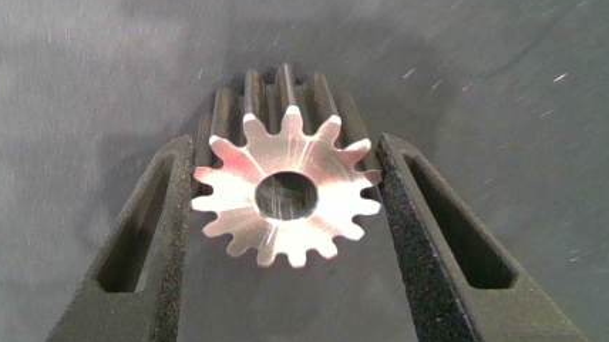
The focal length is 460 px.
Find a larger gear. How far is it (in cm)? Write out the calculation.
Location: (286, 183)
Endpoints: (232, 236), (341, 119)
Span in the image = sqrt((341 - 232)^2 + (236 - 119)^2) = 160 px
Physical span: about 4.1 cm
Distance = focal length * physical span / span in the image = 460 * 4.1 / 160 = 11.8 cm
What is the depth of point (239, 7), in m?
0.13
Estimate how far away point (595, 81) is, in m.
0.14
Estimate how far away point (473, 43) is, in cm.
13.1
